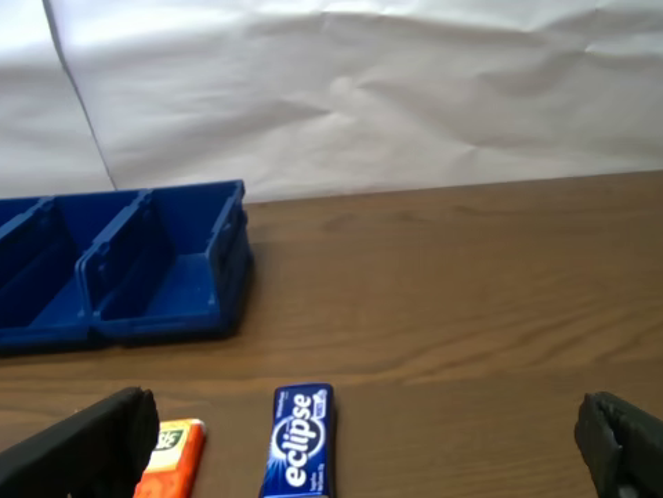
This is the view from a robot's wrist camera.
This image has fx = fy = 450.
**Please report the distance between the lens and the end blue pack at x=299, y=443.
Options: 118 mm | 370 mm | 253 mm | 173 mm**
253 mm

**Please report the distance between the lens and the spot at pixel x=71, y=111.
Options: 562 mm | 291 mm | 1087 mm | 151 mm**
562 mm

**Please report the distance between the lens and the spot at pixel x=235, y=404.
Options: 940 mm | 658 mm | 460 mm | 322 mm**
322 mm

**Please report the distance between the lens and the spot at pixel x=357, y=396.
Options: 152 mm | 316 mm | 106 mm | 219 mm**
316 mm

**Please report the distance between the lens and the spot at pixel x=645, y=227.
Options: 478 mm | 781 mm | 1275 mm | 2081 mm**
478 mm

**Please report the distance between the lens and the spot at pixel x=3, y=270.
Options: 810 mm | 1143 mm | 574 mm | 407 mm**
407 mm

